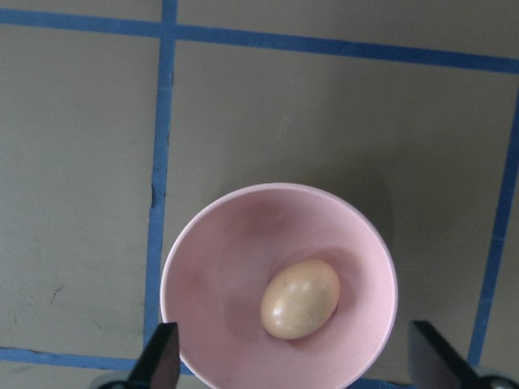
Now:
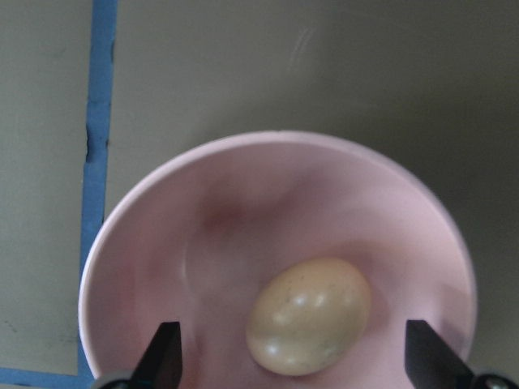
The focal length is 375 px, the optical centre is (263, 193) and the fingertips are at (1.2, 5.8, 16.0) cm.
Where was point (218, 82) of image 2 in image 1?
[233, 153]
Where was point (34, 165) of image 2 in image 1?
[117, 212]
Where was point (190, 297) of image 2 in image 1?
[222, 293]
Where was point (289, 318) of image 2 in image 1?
[286, 300]
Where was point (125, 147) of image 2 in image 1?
[176, 196]
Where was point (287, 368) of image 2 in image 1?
[287, 333]
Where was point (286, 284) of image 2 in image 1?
[284, 278]
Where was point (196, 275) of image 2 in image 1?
[225, 278]
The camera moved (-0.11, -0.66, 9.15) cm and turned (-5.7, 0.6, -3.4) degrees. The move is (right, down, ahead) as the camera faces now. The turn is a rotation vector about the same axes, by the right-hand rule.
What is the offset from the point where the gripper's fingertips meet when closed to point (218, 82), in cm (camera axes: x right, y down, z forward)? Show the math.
Same point in image 1: (233, 153)
Lens distortion: small
With the camera's turn undone = (233, 153) rotated by (5.7, -0.6, 3.4) degrees = (232, 113)
Disparity in y = 113 − 82 = 31 px
Pixels from centre = 113 − 193 = -80 px
Depth = (focal length × move down − pixels from centre × move ahead) ÷ disparity = (375 × (-0.66) − (-80) × 9.15) ÷ 31 = (-247.5 − (-732)) ÷ 31 = 484.5 ÷ 31 = 15.6 cm
Right of the camera = (x − centre x) × depth ÷ focal length = (218 − 263) × 15.6 ÷ 375 = -1.9 cm
Down from the camera = (y − centre y) × depth ÷ focal length = (82 − 193) × 15.6 ÷ 375 = -4.6 cm
Offset = (right, down, depth) − fingertips = (-1.9, -4.6, 15.6) − (1.2, 5.8, 16.0) = (-3.1, -10.4, -0.4) cm
Between the fingers? no
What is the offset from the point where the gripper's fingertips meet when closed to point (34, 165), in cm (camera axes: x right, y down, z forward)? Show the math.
Same point in image 1: (117, 212)
Lens distortion: small
With the camera's turn undone = (117, 212) rotated by (5.7, -0.6, 3.4) degrees = (113, 166)
Disparity in x = 113 − 34 = 79 px
Pixels from centre = 113 − 263 = -150 px
Depth = (focal length × move right − pixels from centre × move ahead) ÷ disparity = (375 × (-0.11) − (-150) × 9.15) ÷ 79 = (-41.25 − (-1372.5)) ÷ 79 = 1331.25 ÷ 79 = 16.9 cm
Right of the camera = (x − centre x) × depth ÷ focal length = (34 − 263) × 16.9 ÷ 375 = -10.3 cm
Down from the camera = (y − centre y) × depth ÷ focal length = (165 − 193) × 16.9 ÷ 375 = -1.3 cm
Offset = (right, down, depth) − fingertips = (-10.3, -1.3, 16.9) − (1.2, 5.8, 16.0) = (-11.5, -7.1, 0.9) cm
Between the fingers? no
